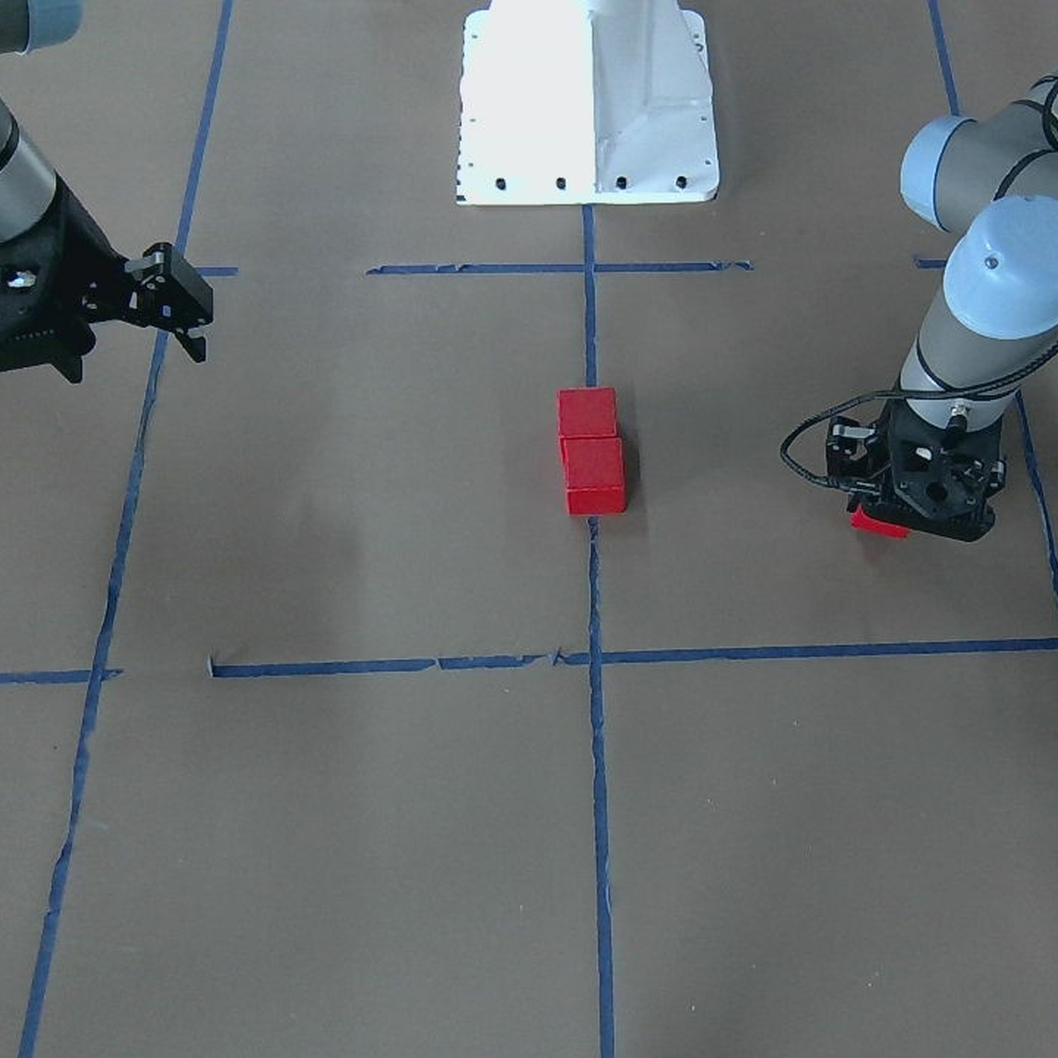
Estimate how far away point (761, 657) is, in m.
0.840
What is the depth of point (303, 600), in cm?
84.7
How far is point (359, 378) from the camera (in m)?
0.935
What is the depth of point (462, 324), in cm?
96.8
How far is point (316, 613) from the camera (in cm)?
84.4
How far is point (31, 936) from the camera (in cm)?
73.3
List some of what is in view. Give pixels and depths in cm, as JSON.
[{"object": "red block from side", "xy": [582, 412], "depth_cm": 87.2}, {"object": "red block", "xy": [595, 470], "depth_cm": 84.8}]
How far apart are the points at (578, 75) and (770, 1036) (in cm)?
83.6
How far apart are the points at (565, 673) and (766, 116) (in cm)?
64.6
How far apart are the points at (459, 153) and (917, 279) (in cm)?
48.3
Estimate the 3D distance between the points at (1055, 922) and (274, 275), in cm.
88.7
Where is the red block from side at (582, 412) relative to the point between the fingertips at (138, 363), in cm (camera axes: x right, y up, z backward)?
32.0, -2.2, -11.8
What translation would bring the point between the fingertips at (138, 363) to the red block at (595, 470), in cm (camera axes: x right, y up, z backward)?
33.3, -7.4, -9.4
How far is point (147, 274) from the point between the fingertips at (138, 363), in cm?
10.7
